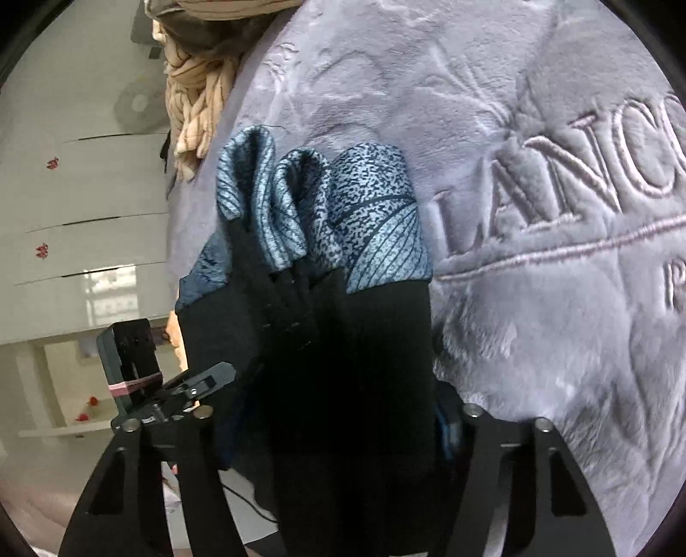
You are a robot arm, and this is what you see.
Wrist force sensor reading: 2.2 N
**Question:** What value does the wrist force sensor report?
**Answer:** 2.2 N

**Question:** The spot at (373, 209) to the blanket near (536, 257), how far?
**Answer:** 56 mm.

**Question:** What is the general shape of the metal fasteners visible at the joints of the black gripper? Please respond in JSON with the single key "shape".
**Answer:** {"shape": "round"}

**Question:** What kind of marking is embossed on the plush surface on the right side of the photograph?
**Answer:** Large raised letters are embossed on the plush surface.

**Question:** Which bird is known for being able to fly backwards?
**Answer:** The hummingbird

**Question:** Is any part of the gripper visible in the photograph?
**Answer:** Yes, black parts of the gripper are visible near the bottom of the photograph.

